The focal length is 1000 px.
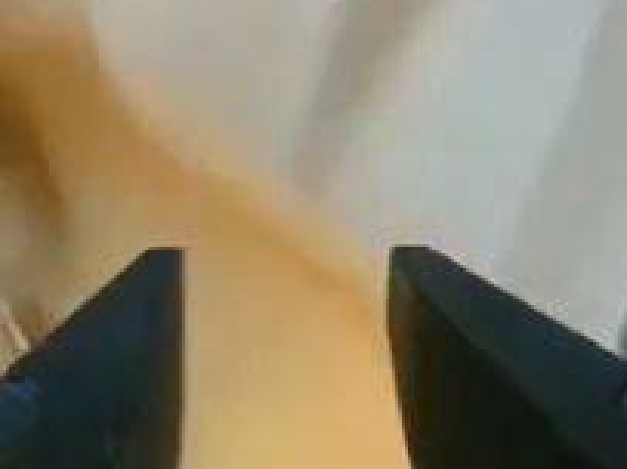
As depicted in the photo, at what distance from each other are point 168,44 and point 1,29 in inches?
1.63

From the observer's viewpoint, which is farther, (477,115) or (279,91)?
(477,115)

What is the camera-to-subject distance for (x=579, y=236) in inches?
12.19

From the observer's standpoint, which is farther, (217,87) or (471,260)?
(471,260)

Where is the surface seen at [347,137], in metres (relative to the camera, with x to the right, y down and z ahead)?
(0.008, -0.026, 0.270)

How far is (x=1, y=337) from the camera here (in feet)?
0.768

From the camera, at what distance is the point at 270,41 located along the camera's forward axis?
256 millimetres

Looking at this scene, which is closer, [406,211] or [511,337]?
[511,337]

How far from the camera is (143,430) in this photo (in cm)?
7.3

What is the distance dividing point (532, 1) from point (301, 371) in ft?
0.410

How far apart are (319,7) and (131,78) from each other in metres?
0.055

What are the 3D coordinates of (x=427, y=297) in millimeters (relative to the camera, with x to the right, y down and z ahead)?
(10, 5, 94)

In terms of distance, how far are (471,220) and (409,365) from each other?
0.643 ft

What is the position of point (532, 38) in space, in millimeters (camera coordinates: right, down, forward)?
(63, -57, 293)

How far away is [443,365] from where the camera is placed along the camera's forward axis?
0.297ft

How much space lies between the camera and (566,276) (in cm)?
30.9

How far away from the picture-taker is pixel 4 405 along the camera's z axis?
68 mm

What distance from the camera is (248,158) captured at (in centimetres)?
25.7

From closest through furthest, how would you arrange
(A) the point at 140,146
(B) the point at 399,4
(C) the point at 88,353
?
(C) the point at 88,353 < (A) the point at 140,146 < (B) the point at 399,4

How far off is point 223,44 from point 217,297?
64 mm

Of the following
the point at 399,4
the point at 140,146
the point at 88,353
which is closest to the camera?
the point at 88,353

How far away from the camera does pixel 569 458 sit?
69 mm

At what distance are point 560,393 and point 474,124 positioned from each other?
21.9 centimetres
